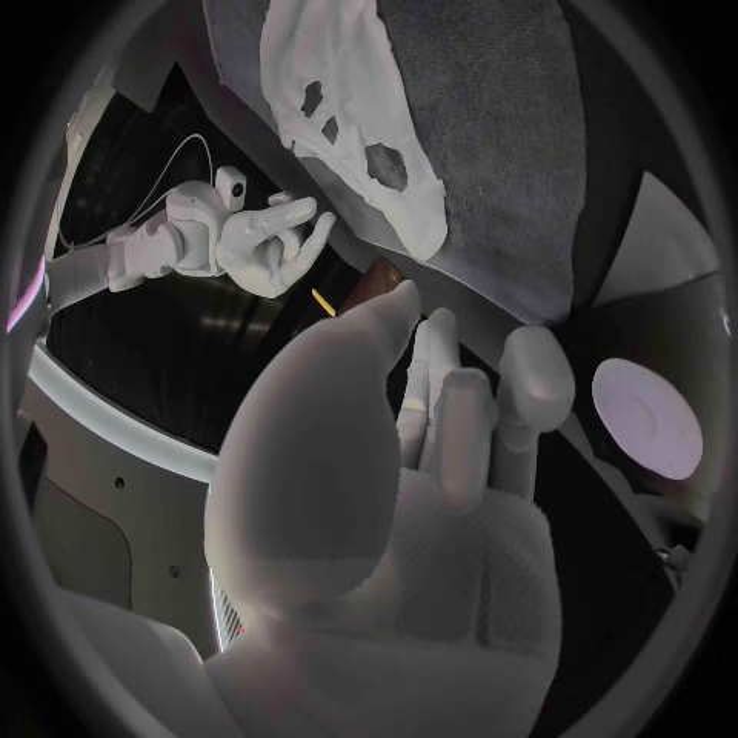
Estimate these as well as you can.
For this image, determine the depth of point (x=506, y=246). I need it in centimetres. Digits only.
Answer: 11
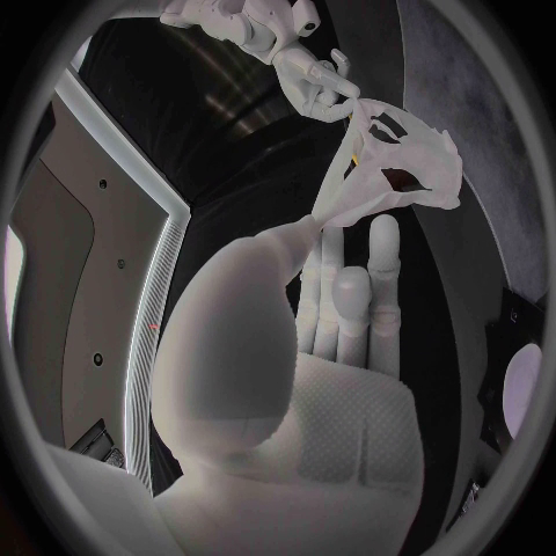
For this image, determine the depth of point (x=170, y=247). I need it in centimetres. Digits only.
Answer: 93
